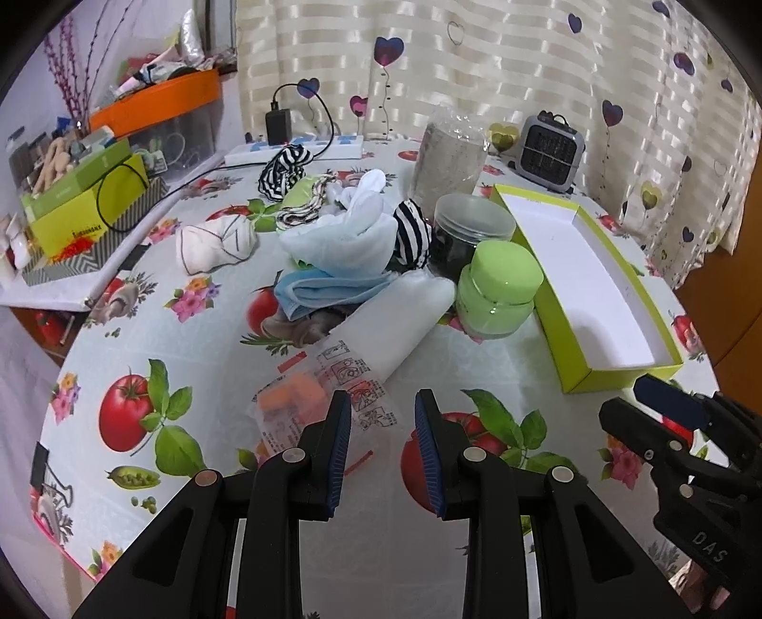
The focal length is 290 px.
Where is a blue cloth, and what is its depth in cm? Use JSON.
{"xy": [305, 291], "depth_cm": 18.4}
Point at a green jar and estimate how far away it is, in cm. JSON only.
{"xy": [498, 286], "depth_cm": 17.4}
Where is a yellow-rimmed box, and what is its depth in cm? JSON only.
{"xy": [607, 334], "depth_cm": 22.4}
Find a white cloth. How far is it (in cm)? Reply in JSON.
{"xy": [226, 239], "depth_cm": 23.1}
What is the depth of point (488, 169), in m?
0.47
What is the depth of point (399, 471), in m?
0.15
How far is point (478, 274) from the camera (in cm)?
18.4
